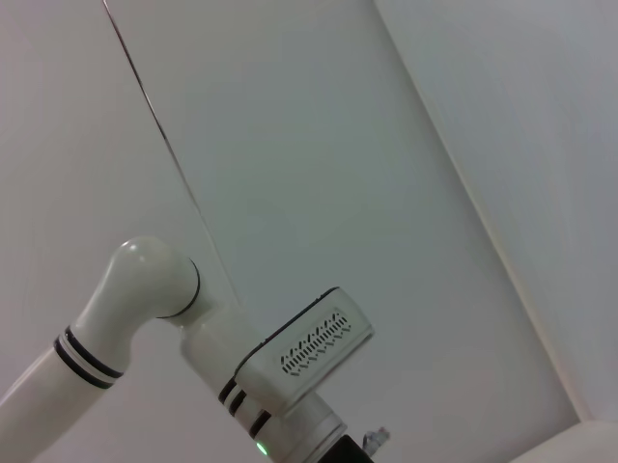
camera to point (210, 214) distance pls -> 86.9 cm.
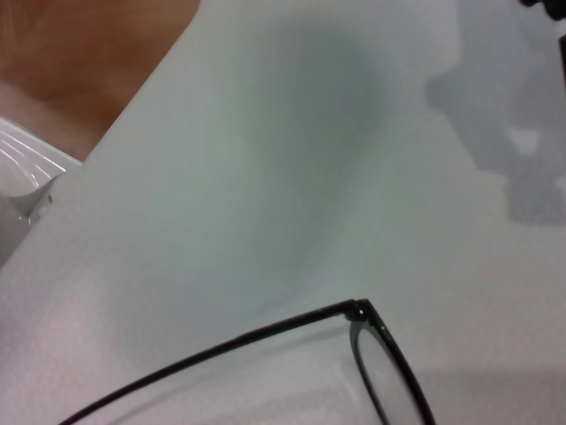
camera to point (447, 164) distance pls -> 28.4 cm.
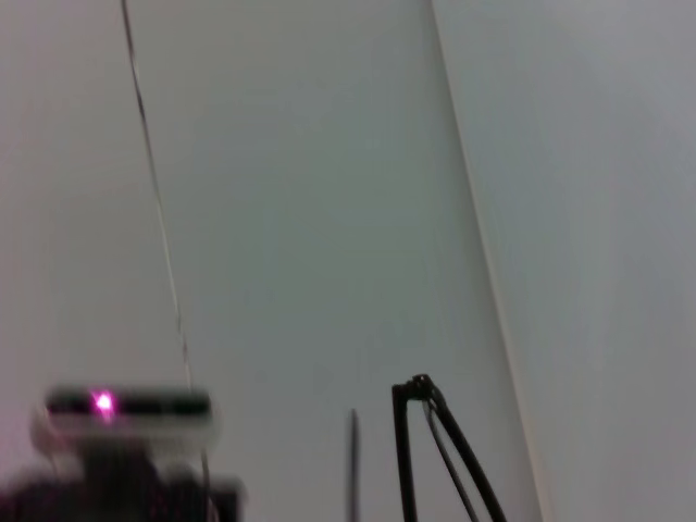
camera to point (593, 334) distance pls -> 70.8 cm.
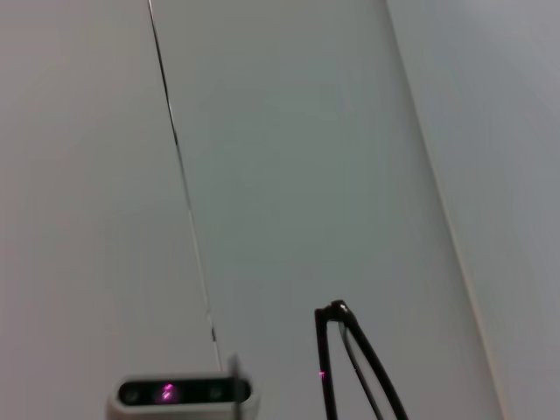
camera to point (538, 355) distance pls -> 70.1 cm.
